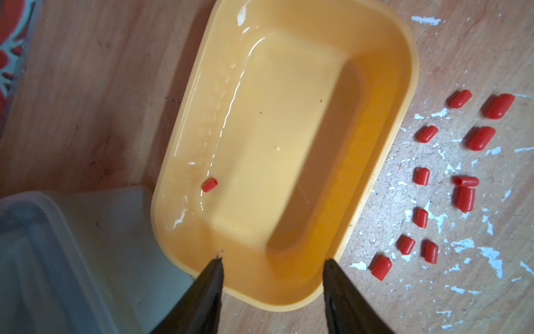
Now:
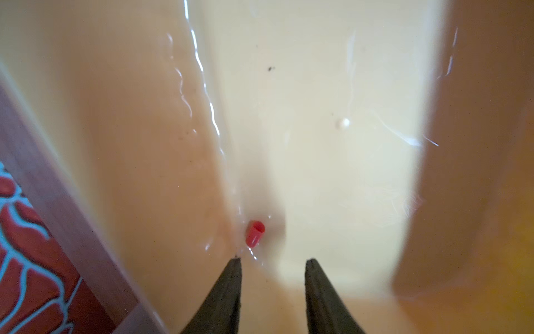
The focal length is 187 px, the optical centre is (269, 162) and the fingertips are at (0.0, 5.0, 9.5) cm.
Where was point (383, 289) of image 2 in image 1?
[262, 245]
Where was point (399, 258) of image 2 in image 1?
[274, 228]
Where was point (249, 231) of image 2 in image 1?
[204, 185]
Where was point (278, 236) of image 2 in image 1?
[220, 194]
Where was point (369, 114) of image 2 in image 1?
[287, 149]
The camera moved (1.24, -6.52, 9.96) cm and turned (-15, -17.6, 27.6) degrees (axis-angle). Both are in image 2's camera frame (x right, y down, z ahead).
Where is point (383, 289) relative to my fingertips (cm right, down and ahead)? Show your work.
In image 1: (262, 245)
Lens distortion: small
Without the rotation = (262, 245) rotated by (15, 17.6, -27.6) degrees = (345, 176)
Disparity in y = 176 - 289 = -113 px
Pixels from centre = 176 - 162 = 14 px
Depth = (focal length · move down - pixels from centre · move ahead) / disparity = (187 · (-6.52) - 14 · 9.96) / (-113) = (-1219.24 - 139.44) / (-113) = -1358.68 / (-113) = 12.0 cm
Right of the camera ≈ 7.3 cm
Down from the camera ≈ 7.7 cm
From the fingertips = (right, down, depth) - fingertips = (7.3, 7.7, 12.0) - (0.0, 5.0, 9.5) = (7.3, 2.7, 2.5) cm
Between the fingers? no
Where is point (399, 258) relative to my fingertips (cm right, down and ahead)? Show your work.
In image 1: (274, 228)
Lens distortion: small
Without the rotation = (274, 228) rotated by (15, 17.6, -27.6) degrees = (350, 157)
Disparity in y = 157 - 258 = -101 px
Pixels from centre = 157 - 162 = -5 px
Depth = (focal length · move down - pixels from centre · move ahead) / disparity = (187 · (-6.52) - (-5) · 9.96) / (-101) = (-1219.24 - (-49.8)) / (-101) = -1169.44 / (-101) = 11.6 cm
Right of the camera ≈ 8.1 cm
Down from the camera ≈ 5.6 cm
From the fingertips = (right, down, depth) - fingertips = (8.1, 5.6, 11.6) - (0.0, 5.0, 9.5) = (8.1, 0.6, 2.1) cm
Between the fingers? no
